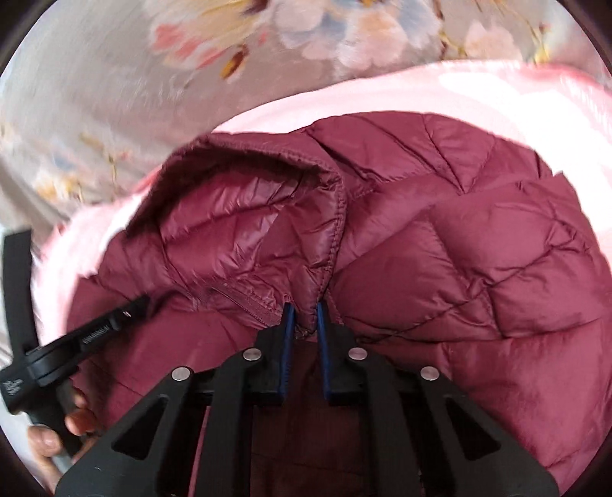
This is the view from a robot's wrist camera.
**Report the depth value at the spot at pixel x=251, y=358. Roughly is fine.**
Approximately 7 cm.

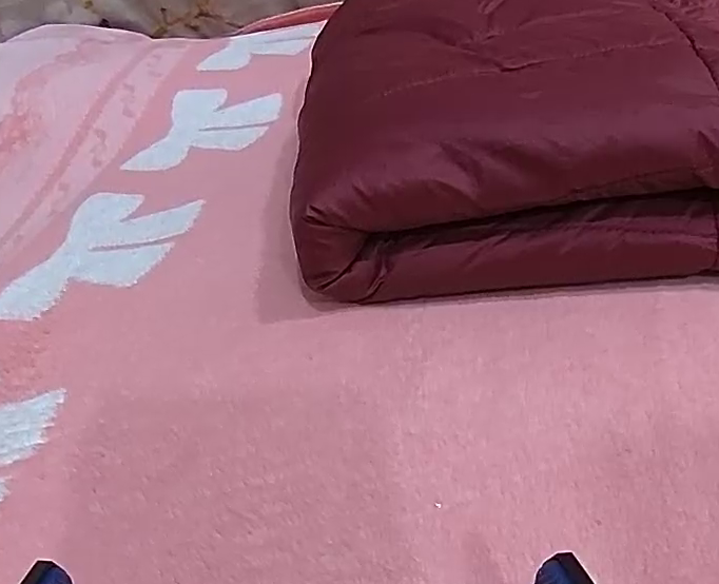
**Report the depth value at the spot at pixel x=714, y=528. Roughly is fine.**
Approximately 13 cm.

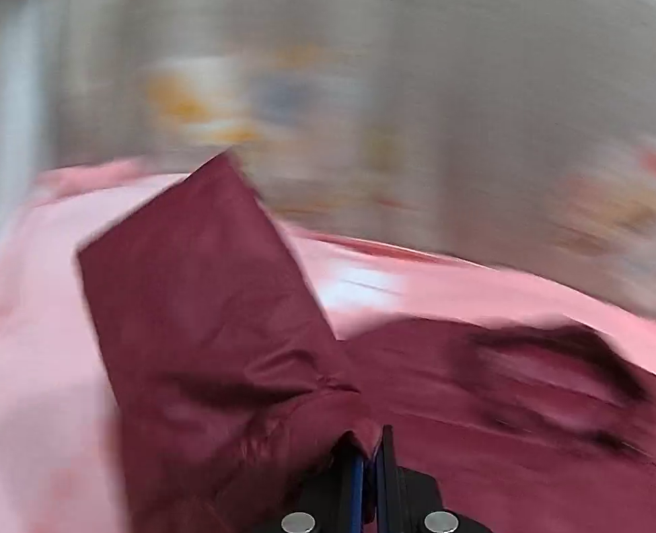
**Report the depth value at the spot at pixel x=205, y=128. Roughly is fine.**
Approximately 51 cm.

